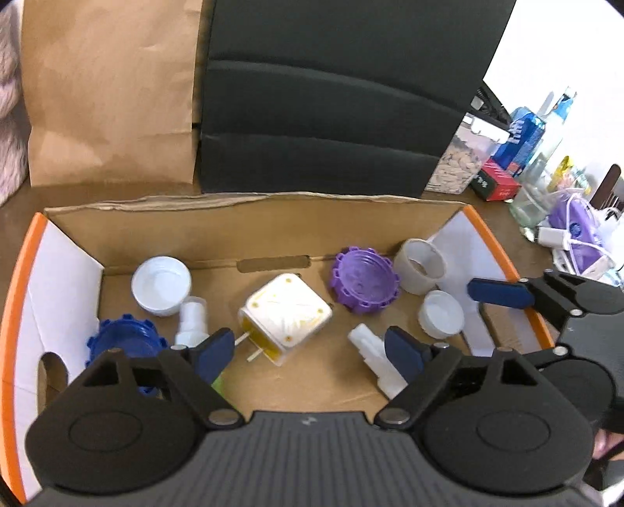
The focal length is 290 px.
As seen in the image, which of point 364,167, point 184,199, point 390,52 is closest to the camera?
point 184,199

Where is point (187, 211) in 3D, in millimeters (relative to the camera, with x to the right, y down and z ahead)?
(-75, -30, 163)

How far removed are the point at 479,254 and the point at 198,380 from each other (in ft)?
0.75

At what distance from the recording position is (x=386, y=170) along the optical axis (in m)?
0.29

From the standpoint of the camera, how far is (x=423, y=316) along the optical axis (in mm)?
218

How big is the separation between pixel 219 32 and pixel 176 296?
18.7 centimetres

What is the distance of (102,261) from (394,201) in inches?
8.59

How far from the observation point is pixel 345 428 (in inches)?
2.21

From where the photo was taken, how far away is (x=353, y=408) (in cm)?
17.2

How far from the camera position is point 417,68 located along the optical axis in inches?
7.96

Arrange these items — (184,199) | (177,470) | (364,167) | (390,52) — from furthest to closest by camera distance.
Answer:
(364,167) > (390,52) > (184,199) > (177,470)

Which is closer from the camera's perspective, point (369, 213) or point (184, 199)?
point (184, 199)

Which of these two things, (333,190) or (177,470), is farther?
(333,190)

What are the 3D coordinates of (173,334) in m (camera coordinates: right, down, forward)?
(-0.090, 0.048, 0.171)

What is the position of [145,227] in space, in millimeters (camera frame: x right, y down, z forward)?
(-104, -21, 161)

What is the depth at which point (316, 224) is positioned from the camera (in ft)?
0.66

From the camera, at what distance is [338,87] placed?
0.687 ft

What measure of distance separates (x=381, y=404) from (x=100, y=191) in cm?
31.1

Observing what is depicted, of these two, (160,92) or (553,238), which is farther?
(553,238)

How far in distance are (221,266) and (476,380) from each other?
182 mm

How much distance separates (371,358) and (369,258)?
0.08 m

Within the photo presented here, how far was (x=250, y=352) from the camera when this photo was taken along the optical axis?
179mm

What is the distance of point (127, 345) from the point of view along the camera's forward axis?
0.475 feet
